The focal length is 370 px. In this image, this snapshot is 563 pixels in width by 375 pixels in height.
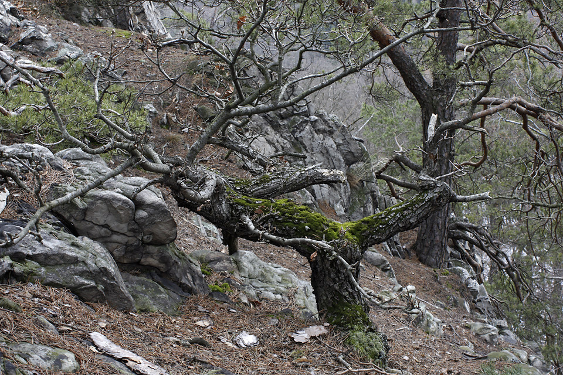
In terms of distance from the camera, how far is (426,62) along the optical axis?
23.2ft

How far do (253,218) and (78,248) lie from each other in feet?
5.42

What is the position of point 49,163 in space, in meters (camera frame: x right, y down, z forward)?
(-2.27, -0.24, 3.66)

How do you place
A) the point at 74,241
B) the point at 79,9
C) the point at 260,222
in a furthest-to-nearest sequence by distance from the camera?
the point at 79,9 → the point at 260,222 → the point at 74,241

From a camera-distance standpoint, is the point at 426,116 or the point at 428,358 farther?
the point at 426,116

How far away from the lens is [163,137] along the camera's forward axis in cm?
802

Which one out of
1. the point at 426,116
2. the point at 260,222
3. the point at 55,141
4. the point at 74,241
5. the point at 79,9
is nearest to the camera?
the point at 74,241

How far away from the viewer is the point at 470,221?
33.7ft

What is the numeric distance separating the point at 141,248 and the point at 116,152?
2.24 m

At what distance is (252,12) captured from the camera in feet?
12.8

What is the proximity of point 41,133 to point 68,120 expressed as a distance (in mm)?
656

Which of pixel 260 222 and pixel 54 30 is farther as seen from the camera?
pixel 54 30

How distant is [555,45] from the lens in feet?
22.6

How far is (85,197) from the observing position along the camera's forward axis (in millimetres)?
3490

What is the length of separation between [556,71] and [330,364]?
27.3 feet

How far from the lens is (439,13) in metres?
7.16

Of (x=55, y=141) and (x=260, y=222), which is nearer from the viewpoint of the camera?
(x=260, y=222)

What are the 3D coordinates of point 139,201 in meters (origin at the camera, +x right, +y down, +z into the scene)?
(-1.43, 0.15, 3.79)

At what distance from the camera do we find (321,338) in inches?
146

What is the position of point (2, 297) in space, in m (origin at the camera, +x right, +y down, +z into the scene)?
(-1.80, 0.71, 2.41)

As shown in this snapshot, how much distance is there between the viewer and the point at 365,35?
14.8 ft

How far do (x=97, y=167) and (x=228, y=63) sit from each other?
71.3 inches

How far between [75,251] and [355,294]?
2671 mm
